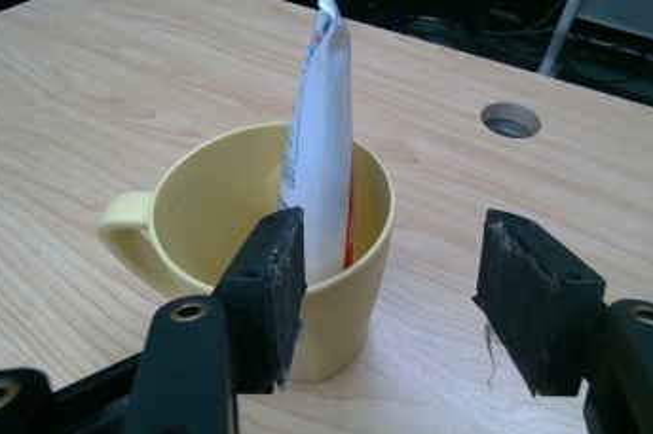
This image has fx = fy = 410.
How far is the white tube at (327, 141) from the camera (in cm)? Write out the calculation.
Real span ≈ 2.1 cm
Endpoints: (288, 142), (352, 141)
Span in pixels = √((352 - 288)² + (142 - 141)²) = 64 px
Depth = focal length × real span / span in pixels = 410 × 2.1 / 64 = 13.5 cm
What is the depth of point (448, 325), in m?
0.226
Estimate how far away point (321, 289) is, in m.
0.126
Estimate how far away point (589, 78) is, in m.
1.618
